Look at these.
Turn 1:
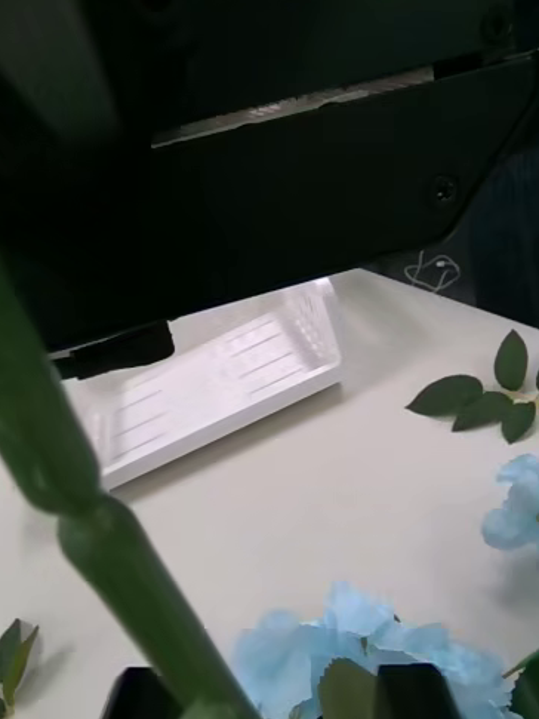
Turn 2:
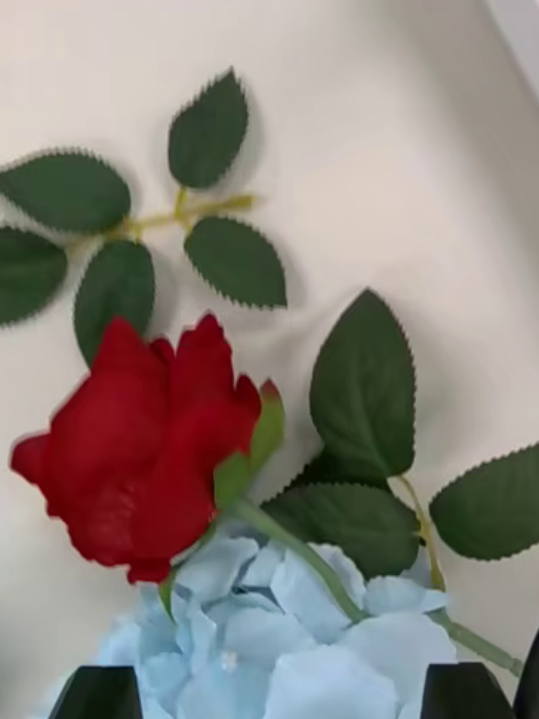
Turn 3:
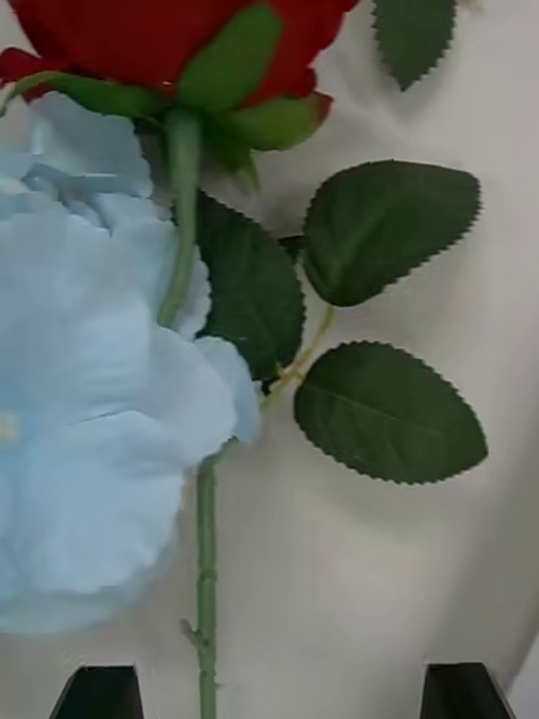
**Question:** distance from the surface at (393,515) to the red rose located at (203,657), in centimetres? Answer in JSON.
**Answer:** {"estimate_cm": 7.6}

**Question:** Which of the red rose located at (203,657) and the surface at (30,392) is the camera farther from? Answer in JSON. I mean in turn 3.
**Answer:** {"estimate": "red rose located at (203,657)"}

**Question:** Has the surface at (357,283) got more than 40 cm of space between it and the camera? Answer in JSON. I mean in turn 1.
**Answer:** {"estimate": true}

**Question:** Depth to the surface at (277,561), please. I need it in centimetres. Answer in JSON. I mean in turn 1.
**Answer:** {"estimate_cm": 47.6}

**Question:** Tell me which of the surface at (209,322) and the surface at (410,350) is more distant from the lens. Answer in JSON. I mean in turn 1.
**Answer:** {"estimate": "surface at (209,322)"}

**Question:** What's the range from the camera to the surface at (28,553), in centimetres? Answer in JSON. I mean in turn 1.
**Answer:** {"estimate_cm": 61.2}

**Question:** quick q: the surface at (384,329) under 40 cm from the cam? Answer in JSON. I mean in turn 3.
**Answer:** {"estimate": true}

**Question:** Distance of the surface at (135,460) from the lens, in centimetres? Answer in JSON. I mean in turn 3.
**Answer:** {"estimate_cm": 10.2}

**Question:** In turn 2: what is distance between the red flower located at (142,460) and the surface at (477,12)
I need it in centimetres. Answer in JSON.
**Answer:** {"estimate_cm": 19.8}

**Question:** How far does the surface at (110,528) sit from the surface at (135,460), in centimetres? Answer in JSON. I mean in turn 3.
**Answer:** {"estimate_cm": 1.2}

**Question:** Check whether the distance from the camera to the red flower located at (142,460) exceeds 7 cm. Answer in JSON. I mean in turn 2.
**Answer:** {"estimate": true}

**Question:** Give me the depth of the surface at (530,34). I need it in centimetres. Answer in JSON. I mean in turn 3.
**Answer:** {"estimate_cm": 19.3}

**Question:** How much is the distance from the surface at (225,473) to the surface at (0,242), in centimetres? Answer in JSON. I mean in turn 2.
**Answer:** {"estimate_cm": 13.1}

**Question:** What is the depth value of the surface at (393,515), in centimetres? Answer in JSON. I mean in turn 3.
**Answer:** {"estimate_cm": 19.1}

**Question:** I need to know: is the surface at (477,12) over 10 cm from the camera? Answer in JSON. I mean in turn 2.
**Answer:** {"estimate": true}

